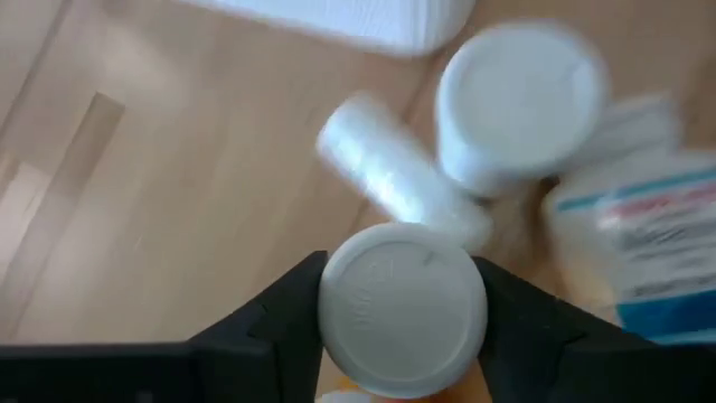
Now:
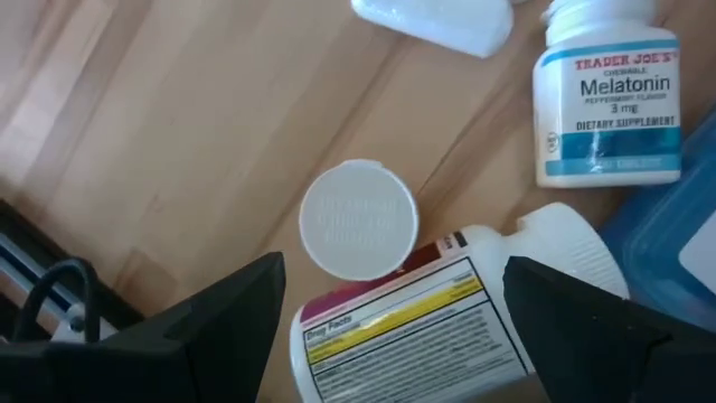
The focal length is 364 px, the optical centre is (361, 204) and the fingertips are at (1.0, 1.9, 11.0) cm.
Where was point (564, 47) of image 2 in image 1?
[592, 190]
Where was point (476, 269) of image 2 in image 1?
out of view
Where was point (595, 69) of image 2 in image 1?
[638, 215]
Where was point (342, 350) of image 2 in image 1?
out of view
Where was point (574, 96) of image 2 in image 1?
[618, 252]
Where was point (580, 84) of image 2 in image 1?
[621, 236]
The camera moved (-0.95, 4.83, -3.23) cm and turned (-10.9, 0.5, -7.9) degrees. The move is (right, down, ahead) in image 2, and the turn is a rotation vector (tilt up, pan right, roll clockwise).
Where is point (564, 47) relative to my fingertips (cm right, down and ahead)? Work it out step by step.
Match in image 1: (592, 190)
Lens distortion: small
With the camera's turn undone = (592, 190) rotated by (10.9, -0.5, 7.9) degrees = (596, 152)
Parallax in y = 152 - 47 = 105 px
Pixels from centre = 152 - 204 = -52 px
Depth = (focal length * move down - pixels from centre * move ahead) / parallax = (364 * 4.83 - (-52) * (-3.23)) / 105 = (1758.12 - 167.96) / 105 = 1590.16 / 105 = 15.1 cm
Right of the camera ≈ 8.6 cm
Down from the camera ≈ -6.6 cm
Offset = (right, down, depth) - fingertips = (8.6, -6.6, 15.1) - (1.0, 1.9, 11.0) = (7.6, -8.5, 4.1) cm
Between the fingers? no
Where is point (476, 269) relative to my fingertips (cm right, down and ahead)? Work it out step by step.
Match in image 1: out of view, so can't triangulate
Depth ≈ 14.1 cm
Right of the camera = (x - centre x) * depth / focal length = (476 - 361) * 14.1 / 364 = 4.5 cm
Down from the camera = (y - centre y) * depth / focal length = (269 - 204) * 14.1 / 364 = 2.5 cm
Offset = (right, down, depth) - fingertips = (4.5, 2.5, 14.1) - (1.0, 1.9, 11.0) = (3.5, 0.6, 3.1) cm
Between the fingers? no
